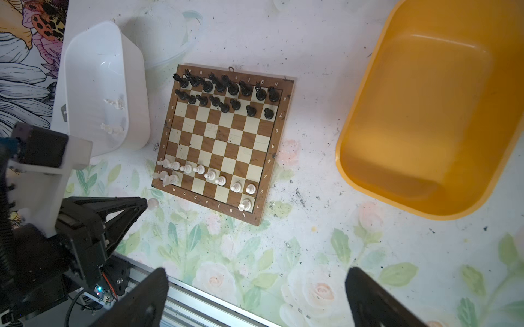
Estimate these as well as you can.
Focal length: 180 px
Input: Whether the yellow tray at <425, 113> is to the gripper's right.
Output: yes
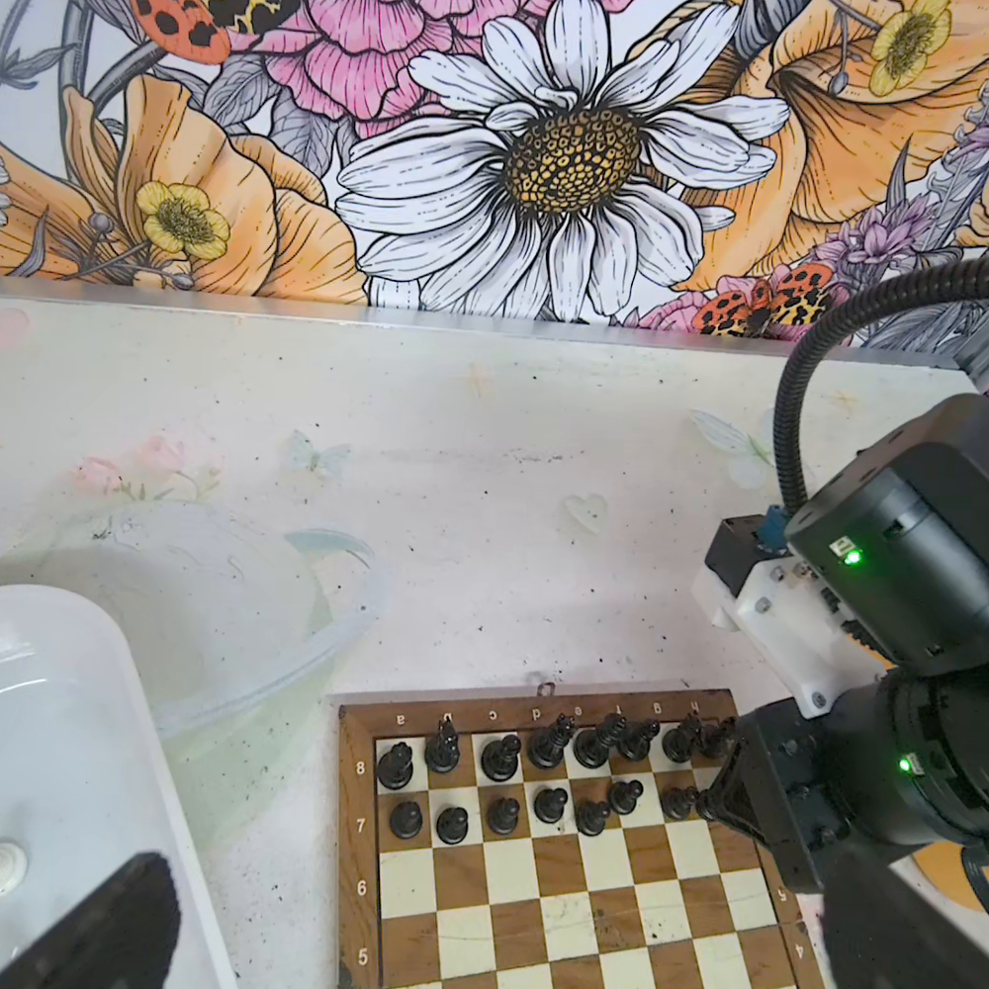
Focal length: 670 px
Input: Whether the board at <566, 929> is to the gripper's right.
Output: yes
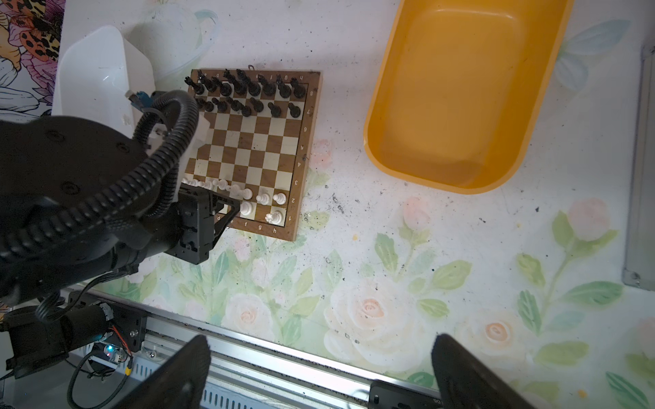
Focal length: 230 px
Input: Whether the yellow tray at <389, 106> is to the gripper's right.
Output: yes
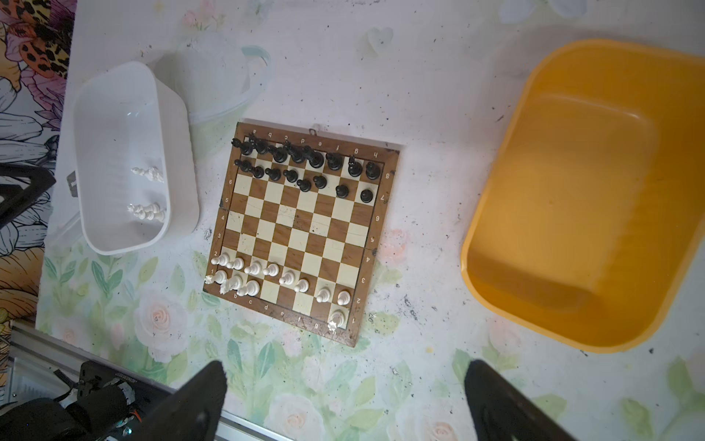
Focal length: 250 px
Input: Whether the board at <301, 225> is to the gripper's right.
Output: no
